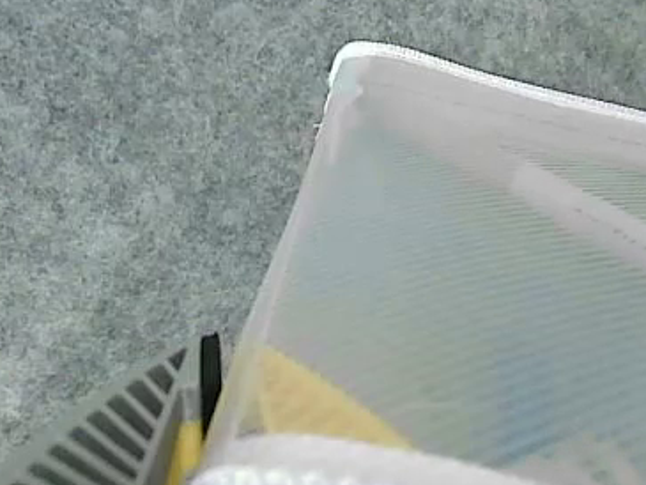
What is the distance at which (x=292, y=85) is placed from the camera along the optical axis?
236mm

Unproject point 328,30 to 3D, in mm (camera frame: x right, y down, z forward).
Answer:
(1, -62, 234)

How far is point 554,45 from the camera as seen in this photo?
0.245m

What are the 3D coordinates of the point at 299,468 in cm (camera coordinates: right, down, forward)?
(-0.2, 2.1, 7.4)

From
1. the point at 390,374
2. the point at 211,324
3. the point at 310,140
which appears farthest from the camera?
the point at 211,324

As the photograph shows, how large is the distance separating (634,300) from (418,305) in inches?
2.11

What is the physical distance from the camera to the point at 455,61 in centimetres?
24.0

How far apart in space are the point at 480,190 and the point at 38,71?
0.129m

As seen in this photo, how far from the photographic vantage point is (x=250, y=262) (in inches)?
9.71

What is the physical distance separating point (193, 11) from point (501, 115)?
9.3 centimetres

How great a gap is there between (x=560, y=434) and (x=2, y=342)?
159 millimetres

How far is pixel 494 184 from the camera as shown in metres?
0.187

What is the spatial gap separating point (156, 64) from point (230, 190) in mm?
43

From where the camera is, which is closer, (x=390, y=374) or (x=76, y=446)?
(x=76, y=446)

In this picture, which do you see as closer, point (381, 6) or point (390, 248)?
point (390, 248)

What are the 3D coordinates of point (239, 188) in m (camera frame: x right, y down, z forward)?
(-0.025, -0.016, 0.241)

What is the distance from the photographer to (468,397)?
0.607 feet

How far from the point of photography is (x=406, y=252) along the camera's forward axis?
0.605 ft

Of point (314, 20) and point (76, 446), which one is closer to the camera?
point (76, 446)

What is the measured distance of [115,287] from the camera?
241 millimetres

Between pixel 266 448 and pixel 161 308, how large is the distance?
0.566 ft

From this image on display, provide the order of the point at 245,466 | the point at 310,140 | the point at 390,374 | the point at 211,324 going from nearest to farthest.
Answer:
1. the point at 245,466
2. the point at 390,374
3. the point at 310,140
4. the point at 211,324

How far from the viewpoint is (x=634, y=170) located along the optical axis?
0.637 feet
